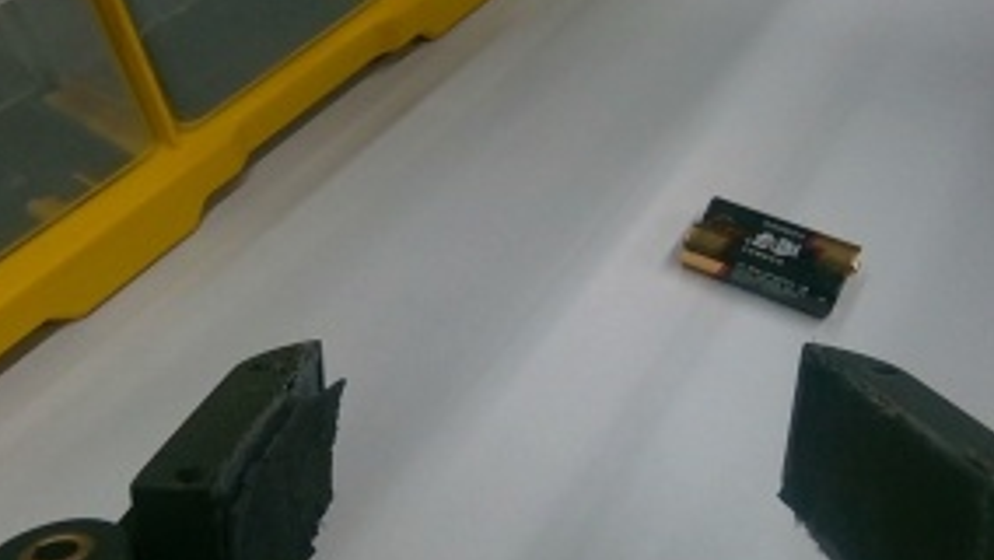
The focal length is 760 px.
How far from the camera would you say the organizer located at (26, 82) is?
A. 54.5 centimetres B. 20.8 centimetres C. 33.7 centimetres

B

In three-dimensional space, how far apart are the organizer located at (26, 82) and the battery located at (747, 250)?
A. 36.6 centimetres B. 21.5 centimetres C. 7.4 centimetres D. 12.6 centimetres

B

